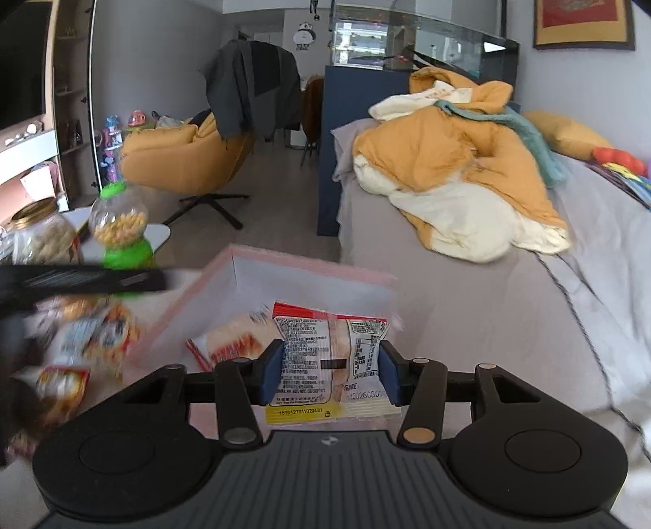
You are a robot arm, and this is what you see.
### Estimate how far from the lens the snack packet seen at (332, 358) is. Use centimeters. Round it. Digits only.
12

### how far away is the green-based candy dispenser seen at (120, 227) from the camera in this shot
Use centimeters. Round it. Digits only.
30

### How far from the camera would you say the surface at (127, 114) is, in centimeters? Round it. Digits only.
222

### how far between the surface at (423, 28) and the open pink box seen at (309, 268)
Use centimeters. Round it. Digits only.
153

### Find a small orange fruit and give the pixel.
Small orange fruit not visible

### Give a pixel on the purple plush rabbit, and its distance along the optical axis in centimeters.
Not visible

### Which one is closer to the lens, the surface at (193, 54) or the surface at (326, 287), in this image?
surface at (326, 287)

